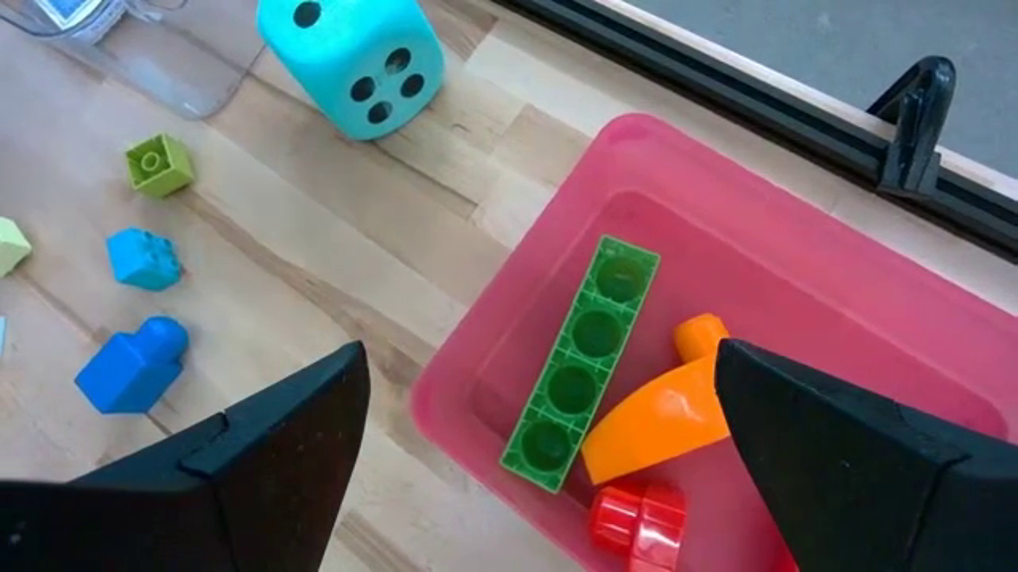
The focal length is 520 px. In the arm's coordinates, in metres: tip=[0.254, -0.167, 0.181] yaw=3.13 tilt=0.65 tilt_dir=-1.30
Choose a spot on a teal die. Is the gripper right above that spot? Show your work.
Teal die: at (350, 61)
Going straight down, the gripper lands at: (591, 400)
Offset right in the image ≈ -0.119 m
Offset up in the image ≈ 0.176 m
Image right, in the arm's axes = (cos(yaw), sin(yaw)) = (cos(3.13), sin(3.13)) = (-1.000, 0.012)
Image up, in the arm's axes = (-sin(yaw), cos(yaw)) = (-0.012, -1.000)
Move = offset right · image right + offset up · image up = -0.119 · (-1.000, 0.012) + 0.176 · (-0.012, -1.000) = (0.117, -0.177) m
Target = tip + move = (0.254, -0.167) + (0.117, -0.177) = (0.371, -0.344) m
Length of the move = √(0.117² + (-0.177)²) = 0.212 m
Lined up (within 0.02 m)? 0.212 ≥ 0.02, so no
